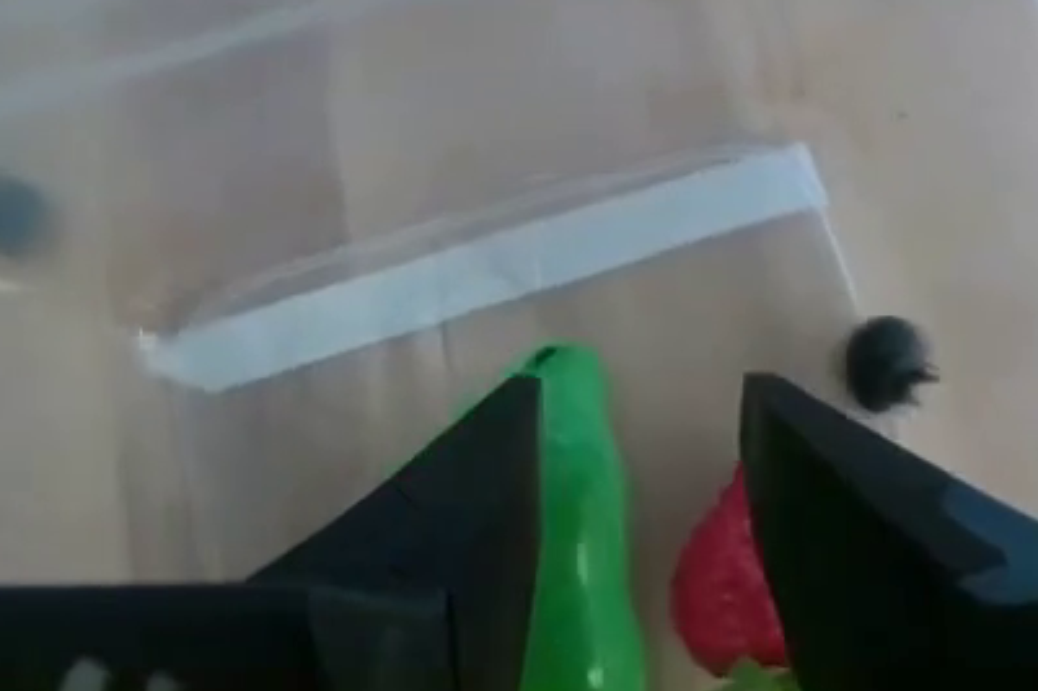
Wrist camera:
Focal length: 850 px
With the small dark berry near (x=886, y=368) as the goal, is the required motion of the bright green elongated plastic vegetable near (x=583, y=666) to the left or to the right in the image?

right

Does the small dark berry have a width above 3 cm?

no

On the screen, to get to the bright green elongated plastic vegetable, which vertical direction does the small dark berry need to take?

down

